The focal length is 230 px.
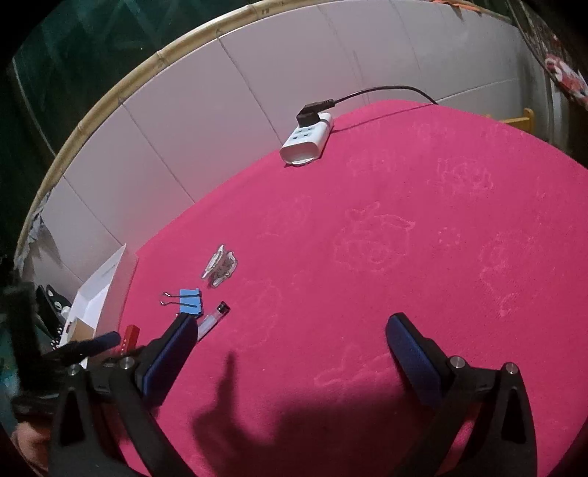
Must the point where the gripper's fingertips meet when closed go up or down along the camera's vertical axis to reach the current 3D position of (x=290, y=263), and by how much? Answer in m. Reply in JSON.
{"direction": "up", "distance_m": 0.023}

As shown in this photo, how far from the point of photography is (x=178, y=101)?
288 mm

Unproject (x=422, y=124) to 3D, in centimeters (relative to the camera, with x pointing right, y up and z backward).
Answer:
(18.1, 17.1, -24.2)

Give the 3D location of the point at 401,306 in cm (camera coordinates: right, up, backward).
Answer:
(6.6, -3.6, -12.1)

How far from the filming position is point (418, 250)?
0.139 metres

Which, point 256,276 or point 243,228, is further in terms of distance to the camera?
point 243,228

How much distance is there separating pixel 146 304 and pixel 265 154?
32.4 centimetres

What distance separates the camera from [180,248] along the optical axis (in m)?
0.300

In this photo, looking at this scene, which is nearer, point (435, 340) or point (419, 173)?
point (435, 340)

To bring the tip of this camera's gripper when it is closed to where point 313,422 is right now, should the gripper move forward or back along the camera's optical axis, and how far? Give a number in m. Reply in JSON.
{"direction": "back", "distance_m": 0.031}

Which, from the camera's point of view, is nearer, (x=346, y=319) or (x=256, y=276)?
(x=346, y=319)

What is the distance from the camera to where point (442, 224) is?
0.141 metres

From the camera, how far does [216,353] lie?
0.157 metres

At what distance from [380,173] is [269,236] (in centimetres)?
13.1

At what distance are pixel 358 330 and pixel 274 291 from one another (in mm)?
74

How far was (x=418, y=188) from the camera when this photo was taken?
17.5 cm

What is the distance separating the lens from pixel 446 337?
0.315 ft

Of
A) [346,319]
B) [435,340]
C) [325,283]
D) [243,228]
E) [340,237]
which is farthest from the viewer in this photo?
[243,228]

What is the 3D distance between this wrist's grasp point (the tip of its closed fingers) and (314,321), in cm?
2.2

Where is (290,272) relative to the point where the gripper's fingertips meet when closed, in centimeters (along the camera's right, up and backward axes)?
(-0.3, 1.6, -5.0)

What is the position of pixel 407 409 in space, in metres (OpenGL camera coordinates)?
(0.059, -0.083, -0.082)

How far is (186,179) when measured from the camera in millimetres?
372

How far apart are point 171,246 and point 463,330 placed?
0.370 meters

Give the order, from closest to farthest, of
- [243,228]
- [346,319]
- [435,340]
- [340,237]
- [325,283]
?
1. [435,340]
2. [346,319]
3. [325,283]
4. [340,237]
5. [243,228]

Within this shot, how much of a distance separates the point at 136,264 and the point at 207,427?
340mm

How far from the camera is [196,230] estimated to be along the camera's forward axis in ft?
1.021

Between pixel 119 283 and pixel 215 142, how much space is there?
291 millimetres
